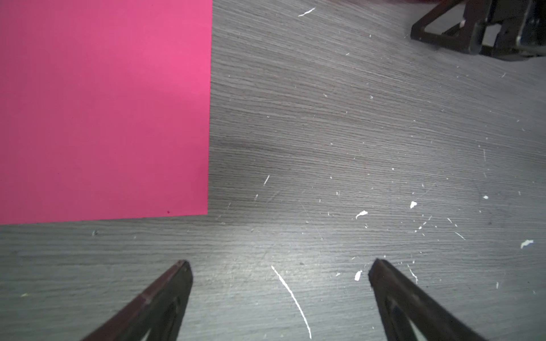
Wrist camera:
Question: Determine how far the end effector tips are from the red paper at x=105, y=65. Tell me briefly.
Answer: Close to 18.9 cm.

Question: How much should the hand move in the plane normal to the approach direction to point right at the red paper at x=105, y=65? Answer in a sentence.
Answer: Move the gripper 13.4 cm left and 8.5 cm up.

